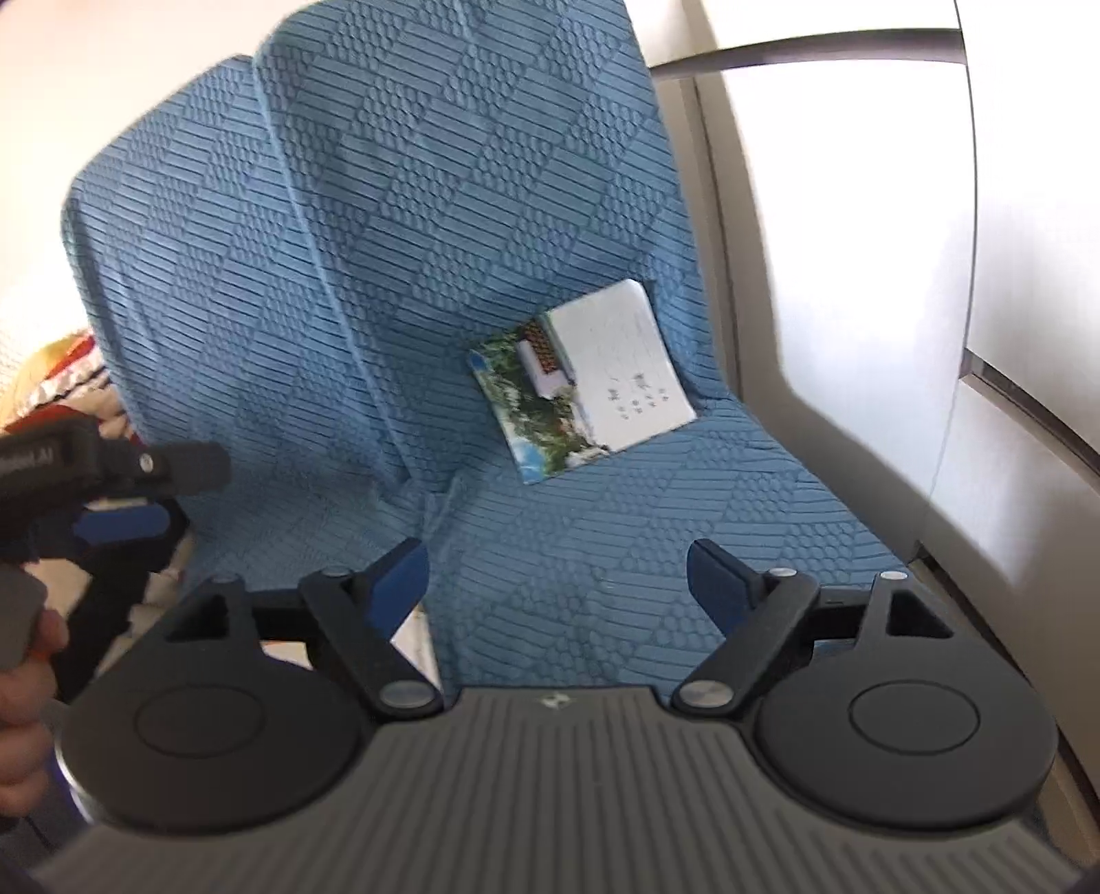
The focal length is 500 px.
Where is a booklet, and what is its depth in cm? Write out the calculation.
Pixel: (582, 383)
Endpoints: (496, 416), (664, 347)
Size in the image = √((664 - 496)² + (416 - 347)²) = 182 px
Real size ≈ 17.9 cm
Depth = focal length · real size / size in the image = 500 · 17.9 / 182 = 49.2 cm
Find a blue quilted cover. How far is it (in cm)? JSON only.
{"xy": [295, 249], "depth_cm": 40.0}
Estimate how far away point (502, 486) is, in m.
0.50
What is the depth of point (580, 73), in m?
0.34
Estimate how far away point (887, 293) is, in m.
0.35
